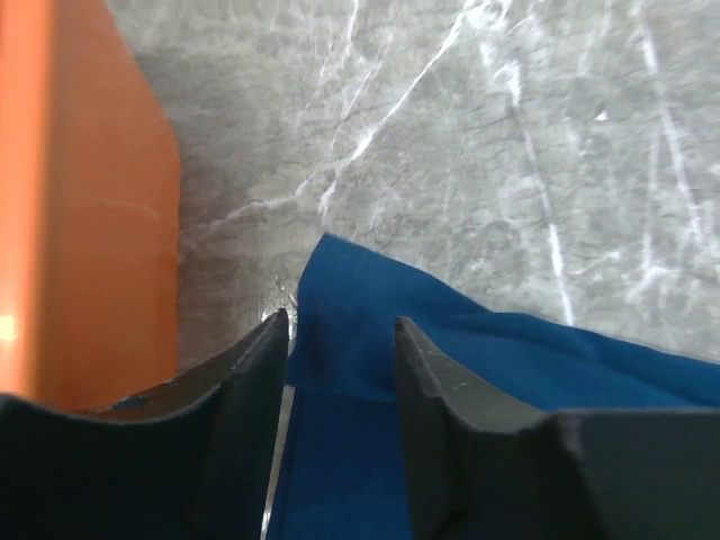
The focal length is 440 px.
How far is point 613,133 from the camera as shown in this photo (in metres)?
0.284

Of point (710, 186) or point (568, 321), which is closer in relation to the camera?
point (568, 321)

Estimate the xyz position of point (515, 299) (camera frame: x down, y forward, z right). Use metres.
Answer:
(0.016, 0.263, 0.094)

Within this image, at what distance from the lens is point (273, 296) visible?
0.250 m

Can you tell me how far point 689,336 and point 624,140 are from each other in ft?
0.429

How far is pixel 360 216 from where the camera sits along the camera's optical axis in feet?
0.857

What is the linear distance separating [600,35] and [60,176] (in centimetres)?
33.3

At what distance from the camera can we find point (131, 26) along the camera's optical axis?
264 millimetres

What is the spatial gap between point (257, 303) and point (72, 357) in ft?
0.491

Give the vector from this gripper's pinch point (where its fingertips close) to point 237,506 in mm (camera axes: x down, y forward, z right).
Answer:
(29, -62, -18)

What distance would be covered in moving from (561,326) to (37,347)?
0.245 meters

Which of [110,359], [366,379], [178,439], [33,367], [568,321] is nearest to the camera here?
[178,439]

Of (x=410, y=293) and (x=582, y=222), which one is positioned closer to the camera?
(x=410, y=293)

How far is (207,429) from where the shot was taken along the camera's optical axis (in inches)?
2.62

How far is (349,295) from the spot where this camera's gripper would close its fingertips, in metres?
0.099

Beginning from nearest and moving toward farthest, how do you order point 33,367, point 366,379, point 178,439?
point 178,439
point 33,367
point 366,379

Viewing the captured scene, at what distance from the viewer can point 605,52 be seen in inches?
11.49

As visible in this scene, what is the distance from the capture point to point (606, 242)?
27.3 cm

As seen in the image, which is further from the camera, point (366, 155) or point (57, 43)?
point (366, 155)

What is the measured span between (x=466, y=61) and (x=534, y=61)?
0.153 feet

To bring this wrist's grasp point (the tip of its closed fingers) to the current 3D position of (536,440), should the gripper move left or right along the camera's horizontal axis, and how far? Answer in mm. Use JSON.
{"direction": "right", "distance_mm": 20}

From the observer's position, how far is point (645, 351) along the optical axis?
0.839 ft

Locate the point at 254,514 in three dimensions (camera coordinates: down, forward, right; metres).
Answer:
(0.056, 0.102, -0.024)

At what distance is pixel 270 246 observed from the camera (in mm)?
254

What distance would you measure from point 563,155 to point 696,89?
0.111 meters

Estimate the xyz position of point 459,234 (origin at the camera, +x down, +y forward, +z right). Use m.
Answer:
(-0.023, 0.265, 0.061)

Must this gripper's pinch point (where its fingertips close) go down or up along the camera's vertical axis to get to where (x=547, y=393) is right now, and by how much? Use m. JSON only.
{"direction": "down", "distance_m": 0.048}
